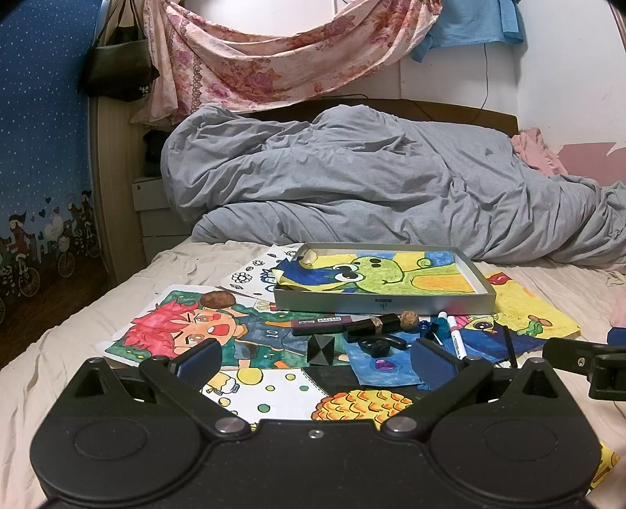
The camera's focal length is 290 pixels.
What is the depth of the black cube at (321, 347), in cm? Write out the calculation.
True size ≈ 3.8 cm
Opposite edges: (321, 334), (321, 365)
Apparent size = 365 - 334 = 31 px
Depth = focal length × true size / apparent size = 290 × 3.8 / 31 = 35.5 cm
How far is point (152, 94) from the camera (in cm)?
94.8
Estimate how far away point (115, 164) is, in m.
0.982
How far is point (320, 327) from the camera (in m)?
0.391
